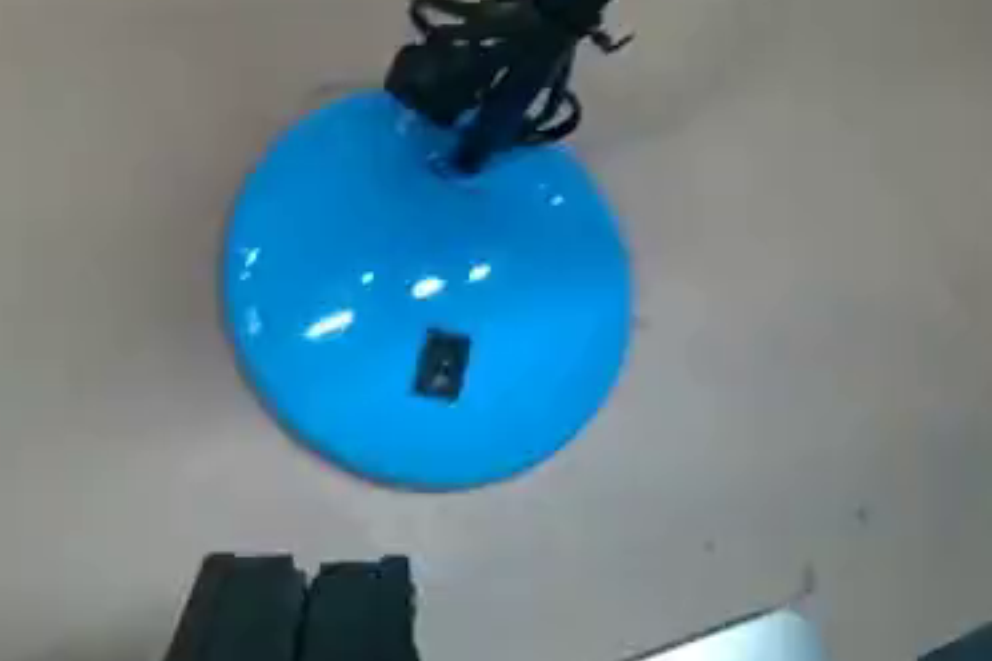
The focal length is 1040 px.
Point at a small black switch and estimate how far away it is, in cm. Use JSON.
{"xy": [438, 363], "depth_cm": 30.6}
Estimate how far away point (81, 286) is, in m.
0.33
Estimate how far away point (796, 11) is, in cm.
41.9
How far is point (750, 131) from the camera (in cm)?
39.7
